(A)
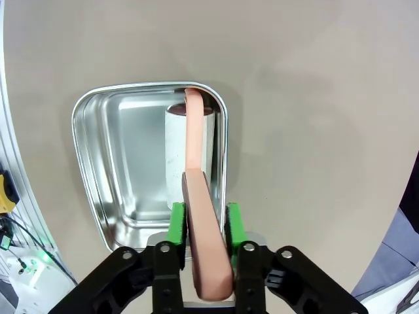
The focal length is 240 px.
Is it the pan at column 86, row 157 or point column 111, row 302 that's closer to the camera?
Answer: point column 111, row 302
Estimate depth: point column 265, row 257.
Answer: 104 millimeters
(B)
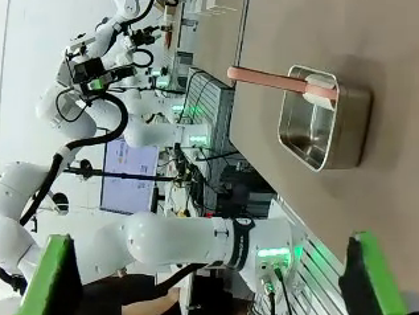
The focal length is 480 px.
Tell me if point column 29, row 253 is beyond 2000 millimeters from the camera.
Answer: no
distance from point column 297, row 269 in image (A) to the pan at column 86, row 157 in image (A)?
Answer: 187 millimeters
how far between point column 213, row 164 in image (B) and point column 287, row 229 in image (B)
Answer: 1129 millimeters
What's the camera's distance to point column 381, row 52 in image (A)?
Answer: 218 millimeters
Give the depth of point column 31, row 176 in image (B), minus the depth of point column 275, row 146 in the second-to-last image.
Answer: 881 millimeters
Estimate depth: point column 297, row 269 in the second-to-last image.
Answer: 91 millimeters
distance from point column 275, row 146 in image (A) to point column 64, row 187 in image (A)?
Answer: 259 millimeters
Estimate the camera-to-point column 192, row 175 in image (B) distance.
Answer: 2402 millimeters
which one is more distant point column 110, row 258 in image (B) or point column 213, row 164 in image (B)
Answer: point column 213, row 164 in image (B)
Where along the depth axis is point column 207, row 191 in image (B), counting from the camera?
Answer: 2259 millimeters
